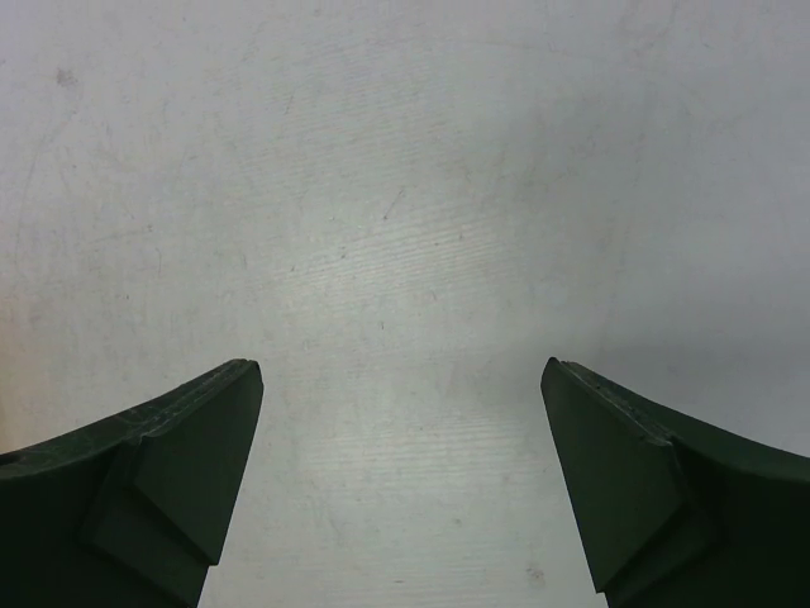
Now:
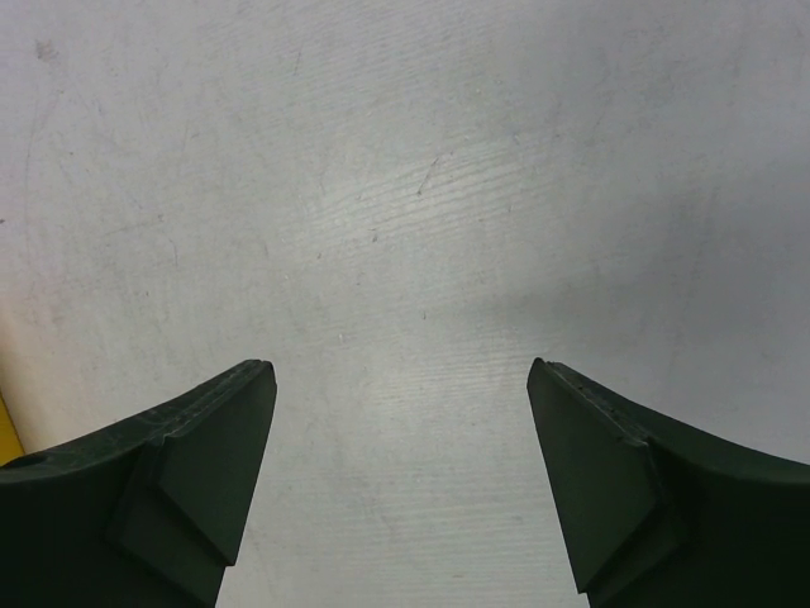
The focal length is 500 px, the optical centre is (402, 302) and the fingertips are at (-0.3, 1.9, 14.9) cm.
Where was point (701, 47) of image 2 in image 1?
[615, 116]
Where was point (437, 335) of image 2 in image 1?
[393, 345]
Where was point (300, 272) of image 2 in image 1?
[274, 283]
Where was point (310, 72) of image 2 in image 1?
[299, 112]
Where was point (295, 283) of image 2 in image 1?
[268, 292]
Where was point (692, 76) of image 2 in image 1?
[609, 138]
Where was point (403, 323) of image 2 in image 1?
[363, 332]
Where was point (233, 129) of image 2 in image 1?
[227, 155]
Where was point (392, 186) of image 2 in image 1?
[362, 211]
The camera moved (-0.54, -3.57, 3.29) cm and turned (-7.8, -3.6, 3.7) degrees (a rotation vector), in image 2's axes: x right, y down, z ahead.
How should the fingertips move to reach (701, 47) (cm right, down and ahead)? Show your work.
In image 1: (615, 116)
Lens distortion: small
Without the rotation = (615, 116) rotated by (7.8, 3.6, -3.7) degrees = (653, 10)
Disparity in x = 653 - 701 = -48 px
Pixels from centre = 653 - 402 = 251 px
Depth = (focal length * move right - pixels from centre * move ahead) / disparity = (500 * (-0.54) - 251 * 3.29) / (-48) = (-270 - 825.79) / (-48) = -1095.79 / (-48) = 22.8 cm
Right of the camera: about 13.8 cm
Down from the camera: about -11.7 cm
Offset = (right, down, depth) - fingertips = (13.8, -11.7, 22.8) - (-0.3, 1.9, 14.9) = (14.1, -13.6, 7.9) cm
Would the fingertips close on that exact spot? no
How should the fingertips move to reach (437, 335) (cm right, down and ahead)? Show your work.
In image 1: (393, 345)
Lens distortion: small
Without the rotation = (393, 345) rotated by (7.8, 3.6, -3.7) degrees = (425, 276)
Disparity in y = 276 - 335 = -59 px
Pixels from centre = 276 - 302 = -26 px
Depth = (focal length * move down - pixels from centre * move ahead) / disparity = (500 * (-3.57) - (-26) * 3.29) / (-59) = (-1785 - (-85.54)) / (-59) = -1699.46 / (-59) = 28.8 cm
Right of the camera = (x - centre x) * depth / focal length = (437 - 402) * 28.8 / 500 = 2.0 cm
Down from the camera = (y - centre y) * depth / focal length = (335 - 302) * 28.8 / 500 = 1.9 cm
Offset = (right, down, depth) - fingertips = (2.0, 1.9, 28.8) - (-0.3, 1.9, 14.9) = (2.3, 0.0, 13.9) cm
Would the fingertips close on that exact spot? no
